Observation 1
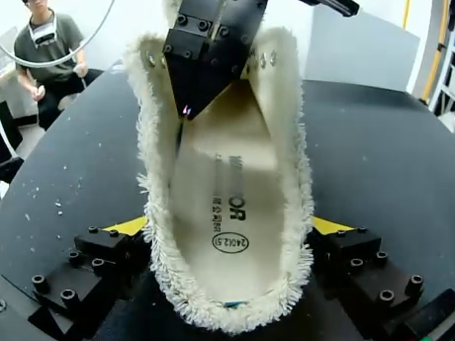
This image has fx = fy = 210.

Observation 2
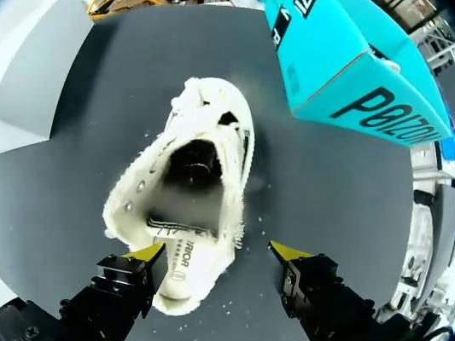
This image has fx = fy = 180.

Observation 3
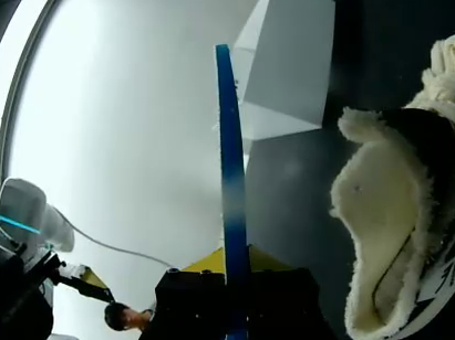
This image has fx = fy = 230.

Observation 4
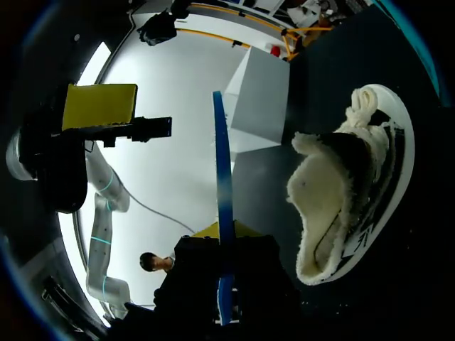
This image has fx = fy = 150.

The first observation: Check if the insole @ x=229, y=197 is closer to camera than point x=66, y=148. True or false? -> True.
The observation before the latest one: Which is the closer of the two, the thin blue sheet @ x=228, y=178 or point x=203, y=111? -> The thin blue sheet @ x=228, y=178.
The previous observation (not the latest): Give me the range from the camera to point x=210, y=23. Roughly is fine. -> 149 cm.
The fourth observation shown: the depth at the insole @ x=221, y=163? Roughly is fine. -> 9 cm.
